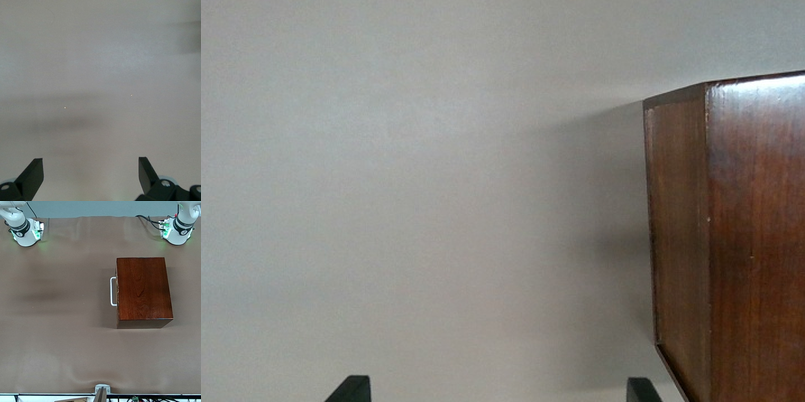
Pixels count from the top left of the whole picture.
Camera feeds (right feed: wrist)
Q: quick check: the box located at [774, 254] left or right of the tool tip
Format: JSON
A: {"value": "right"}
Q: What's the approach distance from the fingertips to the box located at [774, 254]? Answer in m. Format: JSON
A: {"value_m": 0.217}
